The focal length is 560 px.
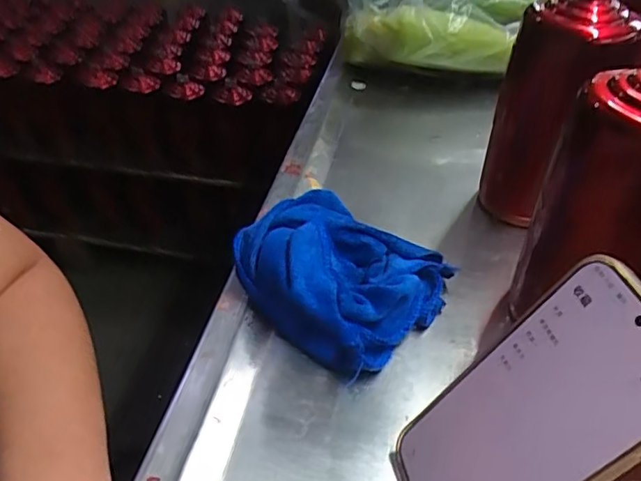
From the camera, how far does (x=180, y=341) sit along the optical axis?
130.9 centimetres

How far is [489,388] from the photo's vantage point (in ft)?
0.891

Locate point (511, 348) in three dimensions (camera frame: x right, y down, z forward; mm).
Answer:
(91, 52, 267)

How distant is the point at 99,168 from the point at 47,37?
279mm

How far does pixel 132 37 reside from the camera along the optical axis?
45.33 inches

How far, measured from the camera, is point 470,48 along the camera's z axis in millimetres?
586

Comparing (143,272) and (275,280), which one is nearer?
(275,280)

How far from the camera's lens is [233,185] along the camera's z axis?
1.109 m

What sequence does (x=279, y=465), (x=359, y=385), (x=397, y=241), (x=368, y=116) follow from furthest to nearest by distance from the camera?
(x=368, y=116), (x=397, y=241), (x=359, y=385), (x=279, y=465)

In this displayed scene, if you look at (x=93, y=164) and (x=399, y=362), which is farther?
(x=93, y=164)

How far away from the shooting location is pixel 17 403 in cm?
27.8

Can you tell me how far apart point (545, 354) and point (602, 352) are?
0.089 ft

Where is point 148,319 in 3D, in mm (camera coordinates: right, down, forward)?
(-401, 185, 1303)

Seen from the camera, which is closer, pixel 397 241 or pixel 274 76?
pixel 397 241

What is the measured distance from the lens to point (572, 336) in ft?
0.800

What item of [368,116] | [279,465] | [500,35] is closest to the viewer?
[279,465]

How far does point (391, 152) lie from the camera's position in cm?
67.8

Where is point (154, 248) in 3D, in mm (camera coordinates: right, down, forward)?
(-371, 18, 1247)

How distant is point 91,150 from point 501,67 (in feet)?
2.702

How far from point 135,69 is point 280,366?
83.6 cm

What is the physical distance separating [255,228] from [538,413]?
0.226m

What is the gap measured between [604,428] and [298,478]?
16.4 centimetres

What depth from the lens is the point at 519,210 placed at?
466 mm
